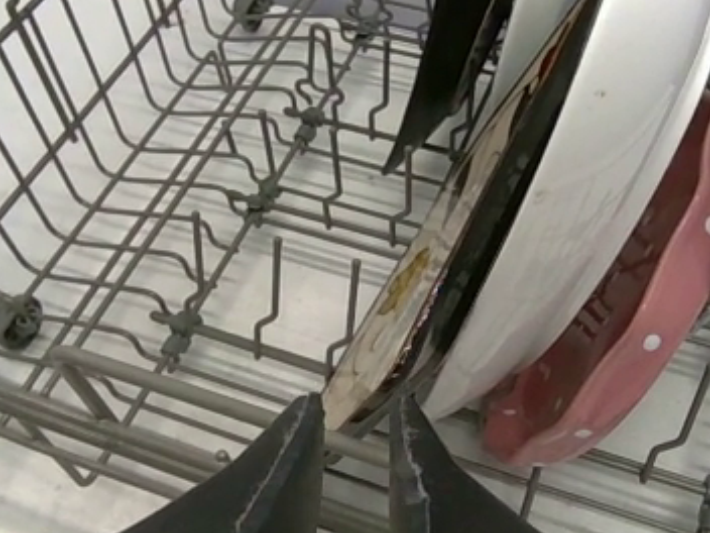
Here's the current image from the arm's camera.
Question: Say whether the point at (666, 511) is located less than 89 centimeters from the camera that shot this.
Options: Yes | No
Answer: Yes

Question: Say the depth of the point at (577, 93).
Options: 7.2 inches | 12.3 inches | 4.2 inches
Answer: 7.2 inches

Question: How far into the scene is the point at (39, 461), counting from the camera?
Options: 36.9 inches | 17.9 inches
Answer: 17.9 inches

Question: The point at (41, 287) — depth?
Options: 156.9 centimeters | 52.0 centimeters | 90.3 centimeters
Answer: 52.0 centimeters

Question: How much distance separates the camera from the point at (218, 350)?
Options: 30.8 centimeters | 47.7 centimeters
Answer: 47.7 centimeters

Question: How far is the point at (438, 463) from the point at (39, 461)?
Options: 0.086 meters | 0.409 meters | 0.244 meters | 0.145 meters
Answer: 0.409 meters

